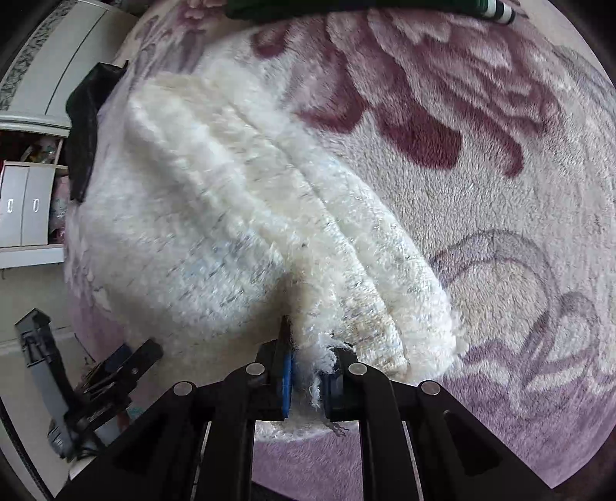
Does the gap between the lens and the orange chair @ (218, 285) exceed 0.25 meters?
not visible

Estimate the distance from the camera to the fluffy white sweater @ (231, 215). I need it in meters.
0.101 meters

